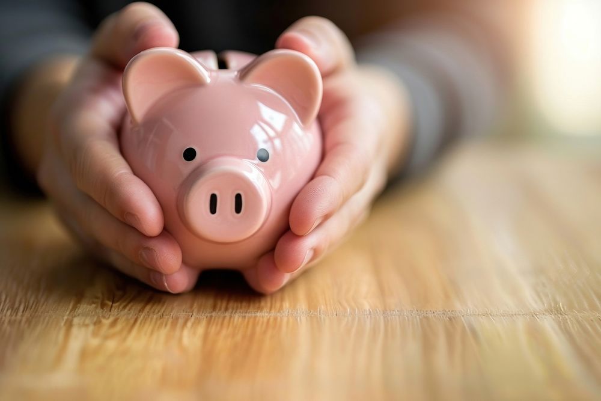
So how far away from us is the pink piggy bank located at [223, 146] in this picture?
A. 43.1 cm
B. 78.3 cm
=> A.
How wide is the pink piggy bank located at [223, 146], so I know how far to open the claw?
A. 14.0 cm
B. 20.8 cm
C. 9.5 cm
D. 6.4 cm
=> C.
